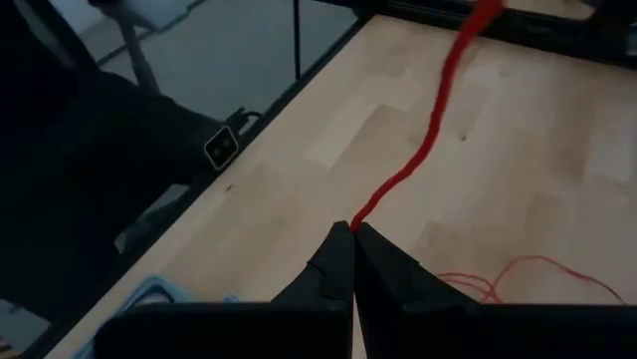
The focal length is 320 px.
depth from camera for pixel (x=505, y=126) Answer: Approximately 42 centimetres.
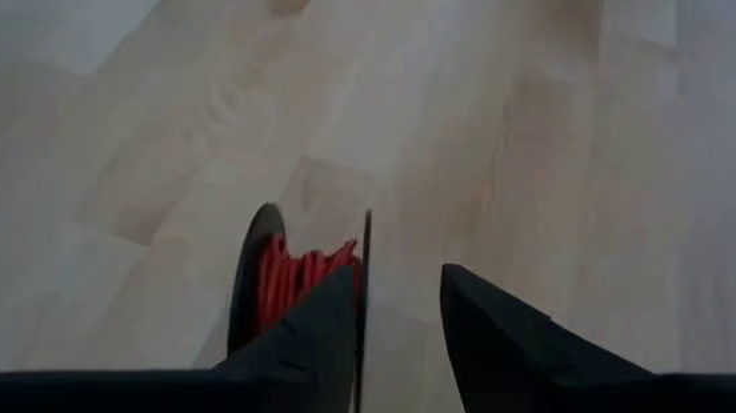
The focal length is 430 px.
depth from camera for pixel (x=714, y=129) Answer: Approximately 22 centimetres.
